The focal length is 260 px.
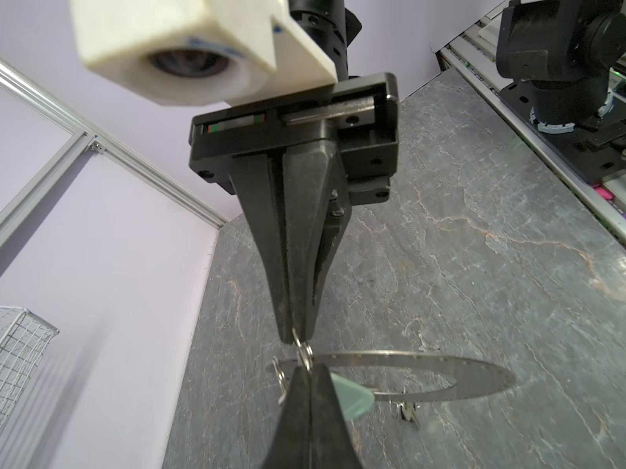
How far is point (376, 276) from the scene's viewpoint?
0.39m

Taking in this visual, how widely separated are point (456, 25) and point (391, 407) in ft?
2.18

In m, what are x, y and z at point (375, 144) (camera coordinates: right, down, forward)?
(0.029, -0.039, 0.123)

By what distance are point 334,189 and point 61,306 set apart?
24.48 inches

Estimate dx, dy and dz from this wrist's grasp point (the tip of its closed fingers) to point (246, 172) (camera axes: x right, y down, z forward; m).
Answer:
(-0.028, -0.076, 0.025)

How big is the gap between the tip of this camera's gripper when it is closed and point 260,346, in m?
0.41

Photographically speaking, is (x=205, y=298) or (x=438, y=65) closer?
(x=438, y=65)

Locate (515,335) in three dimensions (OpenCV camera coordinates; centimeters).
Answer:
(19.7, 9.3, 26.5)

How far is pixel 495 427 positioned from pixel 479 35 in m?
0.61

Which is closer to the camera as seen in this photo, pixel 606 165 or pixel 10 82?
pixel 606 165

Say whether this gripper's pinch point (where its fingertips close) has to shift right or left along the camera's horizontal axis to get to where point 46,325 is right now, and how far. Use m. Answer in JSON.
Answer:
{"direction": "left", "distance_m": 0.359}

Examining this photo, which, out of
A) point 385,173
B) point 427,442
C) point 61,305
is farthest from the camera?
point 61,305

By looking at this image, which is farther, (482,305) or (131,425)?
(131,425)

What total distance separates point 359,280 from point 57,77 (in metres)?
0.75

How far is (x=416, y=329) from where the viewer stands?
0.32 meters

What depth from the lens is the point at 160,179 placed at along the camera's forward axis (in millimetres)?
738

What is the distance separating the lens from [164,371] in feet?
1.88

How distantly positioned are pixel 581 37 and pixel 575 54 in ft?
0.04

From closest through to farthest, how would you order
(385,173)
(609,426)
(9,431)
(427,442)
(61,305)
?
(385,173)
(609,426)
(427,442)
(9,431)
(61,305)

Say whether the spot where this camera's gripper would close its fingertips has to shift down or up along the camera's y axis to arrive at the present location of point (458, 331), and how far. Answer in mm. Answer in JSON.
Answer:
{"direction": "down", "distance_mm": 51}

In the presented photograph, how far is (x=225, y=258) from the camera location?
27.83 inches

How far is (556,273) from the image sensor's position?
269mm

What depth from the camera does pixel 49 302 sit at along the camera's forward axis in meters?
0.47

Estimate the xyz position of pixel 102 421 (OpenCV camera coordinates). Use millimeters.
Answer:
(-381, 316, 465)

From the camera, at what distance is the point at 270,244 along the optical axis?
0.380 ft

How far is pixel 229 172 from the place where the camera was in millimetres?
131

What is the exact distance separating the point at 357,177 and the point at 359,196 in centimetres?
1.1
